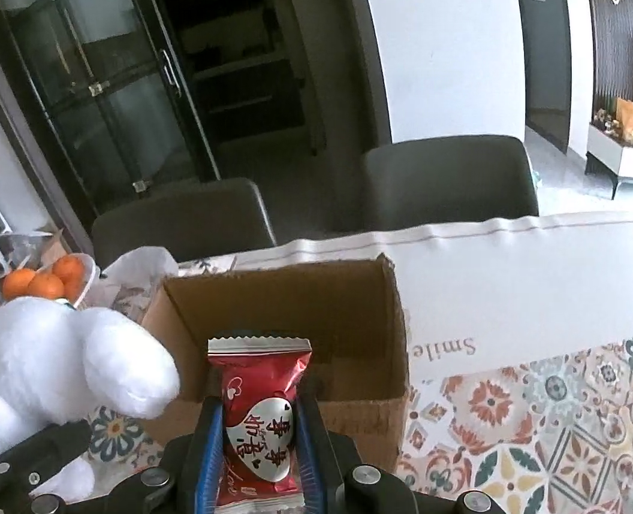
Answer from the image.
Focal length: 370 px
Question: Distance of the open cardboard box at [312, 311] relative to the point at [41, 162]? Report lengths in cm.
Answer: 166.6 centimeters

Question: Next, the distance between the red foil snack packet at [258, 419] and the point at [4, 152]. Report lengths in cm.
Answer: 187.8 centimeters

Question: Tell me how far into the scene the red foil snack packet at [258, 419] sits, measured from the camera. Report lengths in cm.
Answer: 10.2 centimeters

